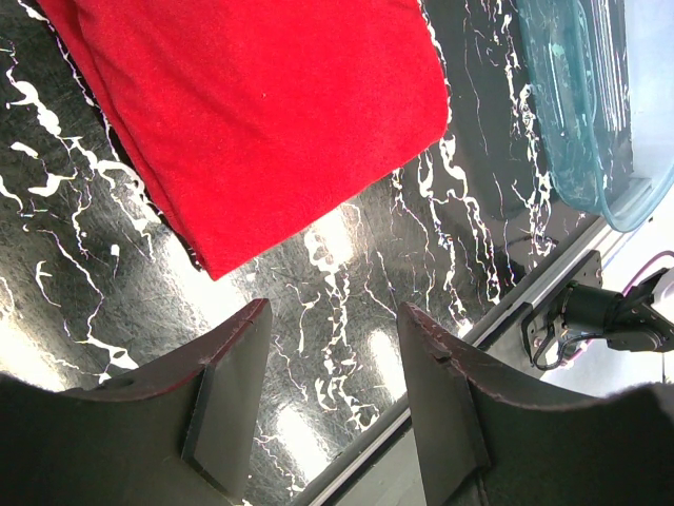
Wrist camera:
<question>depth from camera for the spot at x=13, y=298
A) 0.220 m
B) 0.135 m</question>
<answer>A</answer>
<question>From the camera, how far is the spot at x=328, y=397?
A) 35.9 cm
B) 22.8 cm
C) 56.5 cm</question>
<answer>A</answer>
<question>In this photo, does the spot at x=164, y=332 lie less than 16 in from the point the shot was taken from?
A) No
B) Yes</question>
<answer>B</answer>
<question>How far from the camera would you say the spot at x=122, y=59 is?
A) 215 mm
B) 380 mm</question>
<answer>A</answer>
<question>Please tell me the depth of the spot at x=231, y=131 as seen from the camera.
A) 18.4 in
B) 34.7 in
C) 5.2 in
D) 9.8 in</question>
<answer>D</answer>
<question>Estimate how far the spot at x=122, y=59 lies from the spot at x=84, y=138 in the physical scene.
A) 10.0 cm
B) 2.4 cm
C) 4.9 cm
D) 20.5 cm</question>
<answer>C</answer>
